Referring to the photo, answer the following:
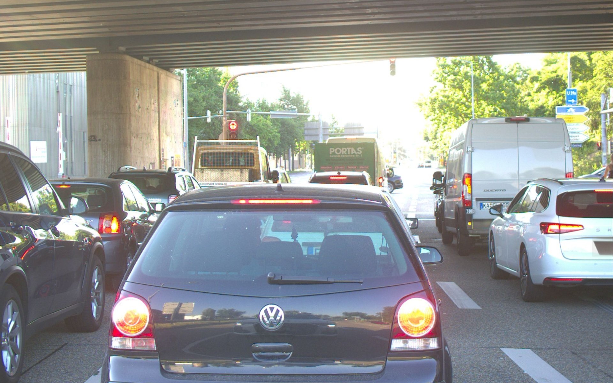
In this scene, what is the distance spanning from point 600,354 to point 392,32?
20.8 metres

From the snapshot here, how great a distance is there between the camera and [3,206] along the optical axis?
25.2 ft

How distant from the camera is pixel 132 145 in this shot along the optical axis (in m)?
30.7

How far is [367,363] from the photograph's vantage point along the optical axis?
466 centimetres

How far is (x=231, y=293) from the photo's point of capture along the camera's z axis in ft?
15.3

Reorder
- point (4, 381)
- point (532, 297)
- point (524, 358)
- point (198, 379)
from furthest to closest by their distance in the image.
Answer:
point (532, 297) → point (524, 358) → point (4, 381) → point (198, 379)

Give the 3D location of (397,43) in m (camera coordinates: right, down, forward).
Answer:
(2.76, -4.23, 32.37)

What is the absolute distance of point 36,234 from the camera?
8038 millimetres

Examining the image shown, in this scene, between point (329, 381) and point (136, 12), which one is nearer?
point (329, 381)

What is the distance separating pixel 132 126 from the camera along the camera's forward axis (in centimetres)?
3069

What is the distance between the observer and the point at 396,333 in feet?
15.2

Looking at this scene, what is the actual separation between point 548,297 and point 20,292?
278 inches

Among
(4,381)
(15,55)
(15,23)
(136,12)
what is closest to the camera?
(4,381)

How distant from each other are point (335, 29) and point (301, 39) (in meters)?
0.96

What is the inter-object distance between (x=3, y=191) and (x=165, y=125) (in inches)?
1052

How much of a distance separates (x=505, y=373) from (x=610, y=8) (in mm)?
18293

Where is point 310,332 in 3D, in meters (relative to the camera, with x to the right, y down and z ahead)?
(0.03, 0.61, 4.67)

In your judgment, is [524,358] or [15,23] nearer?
[524,358]

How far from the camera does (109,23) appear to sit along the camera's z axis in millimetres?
26209

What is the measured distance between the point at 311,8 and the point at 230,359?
65.6 ft

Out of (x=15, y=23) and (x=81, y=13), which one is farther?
(x=15, y=23)

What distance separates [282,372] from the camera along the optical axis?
182 inches

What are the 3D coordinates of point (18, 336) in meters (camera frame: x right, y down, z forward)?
(-1.98, 1.03, 7.58)
